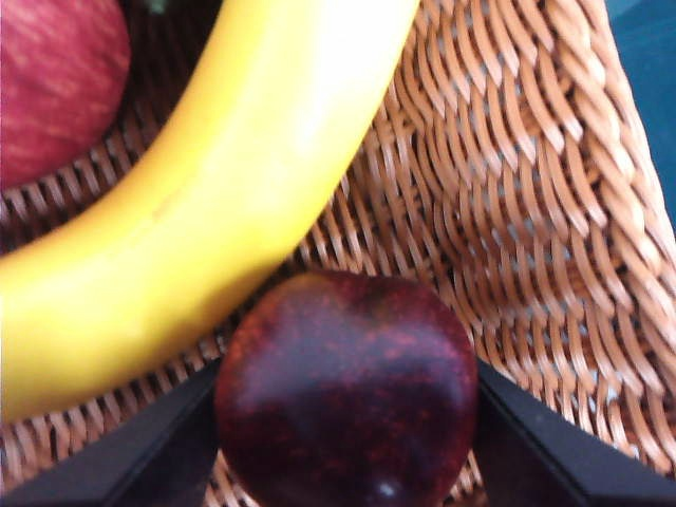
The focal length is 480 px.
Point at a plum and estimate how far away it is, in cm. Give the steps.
Pixel: (346, 385)
Opposite edges: (216, 388), (476, 388)
Size in the image = 476 − 216 = 260 px
Actual size ≈ 5.3 cm
Distance = focal length × actual size / size in the image = 480 × 5.3 / 260 = 9.8 cm
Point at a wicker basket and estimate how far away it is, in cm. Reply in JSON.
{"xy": [528, 211], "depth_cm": 12.3}
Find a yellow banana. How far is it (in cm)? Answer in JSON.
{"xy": [211, 189], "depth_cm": 10.4}
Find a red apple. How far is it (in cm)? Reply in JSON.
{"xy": [53, 85], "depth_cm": 9.5}
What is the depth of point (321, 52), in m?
0.098
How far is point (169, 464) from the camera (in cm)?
8.9
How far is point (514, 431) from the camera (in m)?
0.089
